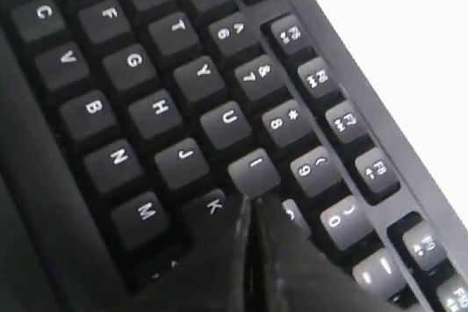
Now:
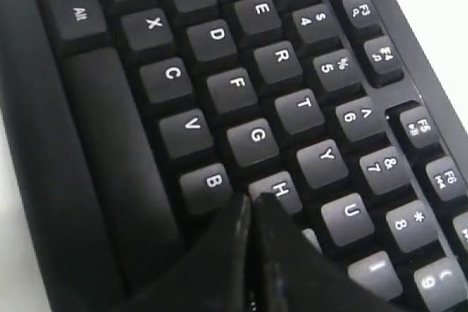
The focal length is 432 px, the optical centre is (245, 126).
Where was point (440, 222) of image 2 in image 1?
[315, 118]
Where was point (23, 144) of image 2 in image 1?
out of view
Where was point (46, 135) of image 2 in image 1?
out of view
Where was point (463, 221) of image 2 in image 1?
[335, 113]
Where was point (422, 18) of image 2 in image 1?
out of view
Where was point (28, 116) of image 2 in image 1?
out of view
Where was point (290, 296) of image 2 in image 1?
on the gripper
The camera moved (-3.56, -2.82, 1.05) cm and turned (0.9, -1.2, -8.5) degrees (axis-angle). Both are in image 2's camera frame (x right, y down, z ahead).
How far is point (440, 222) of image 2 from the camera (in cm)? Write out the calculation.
Same point in image 1: (315, 118)
Lens distortion: small
Corrected for the turn = (315, 118) rotated by (-0.9, 1.2, 8.5) degrees = (324, 136)
Parallax in x = 324 - 440 = -116 px
Pixels from centre = 324 - 245 = 79 px
Depth = (focal length * move right - pixels from centre * move ahead) / parallax = (432 * (-3.56) - 79 * 1.05) / (-116) = (-1537.92 - 82.95) / (-116) = -1620.87 / (-116) = 14.0 cm
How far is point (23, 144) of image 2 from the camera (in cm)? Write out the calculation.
Same point in image 1: out of view, so can't triangulate
Depth by eye ~ 13.3 cm
